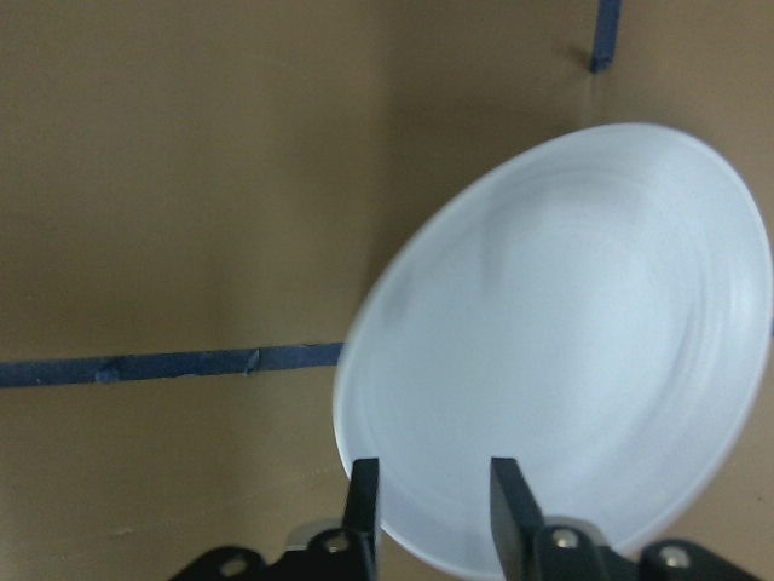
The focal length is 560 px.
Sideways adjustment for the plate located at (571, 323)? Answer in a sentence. The lateral offset of the plate from the gripper fingertips is 6.6 centimetres to the right.
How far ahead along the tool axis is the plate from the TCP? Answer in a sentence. The forward offset of the plate from the gripper's fingertips along the approach axis is 9.1 centimetres.
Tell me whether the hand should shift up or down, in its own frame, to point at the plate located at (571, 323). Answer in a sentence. For pointing at the plate located at (571, 323), the required vertical shift in the end effector's frame is up.
